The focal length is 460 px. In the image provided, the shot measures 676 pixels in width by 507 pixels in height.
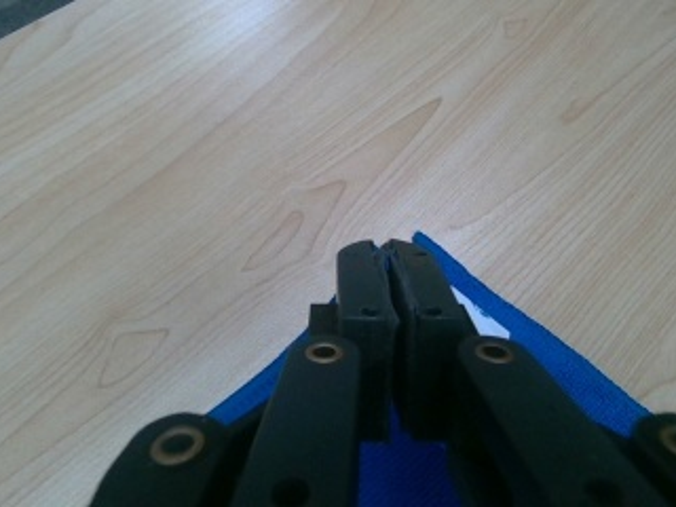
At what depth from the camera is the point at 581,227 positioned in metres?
0.207

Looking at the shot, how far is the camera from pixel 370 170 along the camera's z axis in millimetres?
215

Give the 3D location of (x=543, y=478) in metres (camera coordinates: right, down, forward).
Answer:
(0.021, 0.024, 0.048)

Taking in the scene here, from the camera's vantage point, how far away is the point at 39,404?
0.542 feet

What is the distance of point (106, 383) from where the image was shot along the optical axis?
169 millimetres

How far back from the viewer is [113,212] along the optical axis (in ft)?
0.652

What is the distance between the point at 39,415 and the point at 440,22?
0.269m

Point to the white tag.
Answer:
[472, 313]

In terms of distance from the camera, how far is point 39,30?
0.242 meters

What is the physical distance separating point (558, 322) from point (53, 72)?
267 mm

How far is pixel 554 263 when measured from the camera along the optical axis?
199 mm

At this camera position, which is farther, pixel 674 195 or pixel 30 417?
pixel 674 195

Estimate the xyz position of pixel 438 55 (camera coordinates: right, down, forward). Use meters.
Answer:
(0.054, -0.107, 0.248)

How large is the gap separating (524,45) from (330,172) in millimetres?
139

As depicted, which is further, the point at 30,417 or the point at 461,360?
the point at 30,417

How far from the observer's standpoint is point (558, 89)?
242mm

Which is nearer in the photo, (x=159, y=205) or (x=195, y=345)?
(x=195, y=345)

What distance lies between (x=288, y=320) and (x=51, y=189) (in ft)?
0.403
